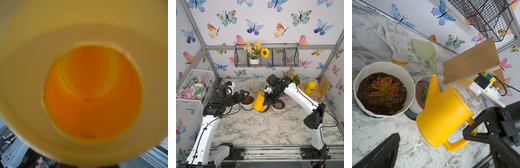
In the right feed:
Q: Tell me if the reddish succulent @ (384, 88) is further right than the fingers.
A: Nope.
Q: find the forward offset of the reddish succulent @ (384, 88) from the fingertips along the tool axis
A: I'd say 6.4 in.
